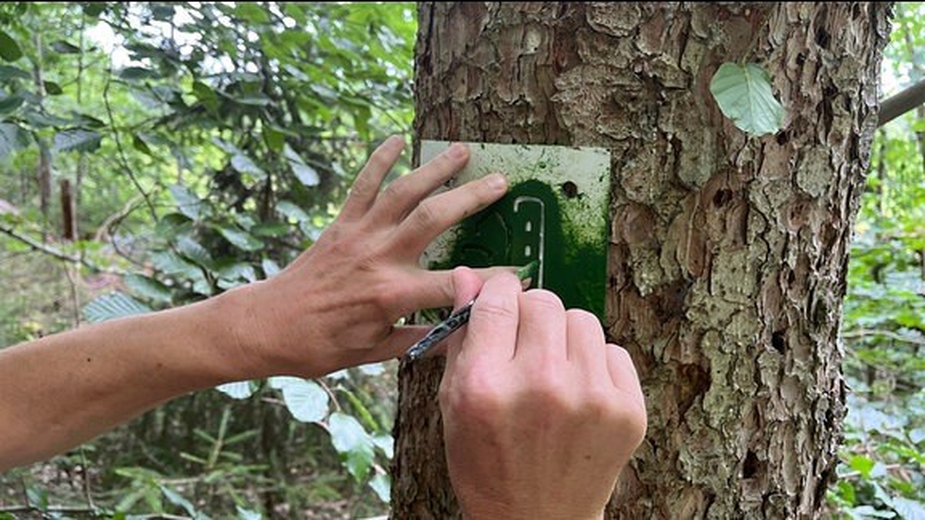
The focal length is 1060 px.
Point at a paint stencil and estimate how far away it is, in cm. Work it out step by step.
Pixel: (535, 219)
Endpoints: (421, 162), (606, 247)
Span in the image = √((606 − 421)² + (247 − 162)²) = 204 px
Real span ≈ 11.8 cm
Depth = focal length × real span / span in the image = 1060 × 11.8 / 204 = 61.3 cm
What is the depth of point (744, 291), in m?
0.60
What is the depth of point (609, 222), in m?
0.60
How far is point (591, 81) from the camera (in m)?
0.60
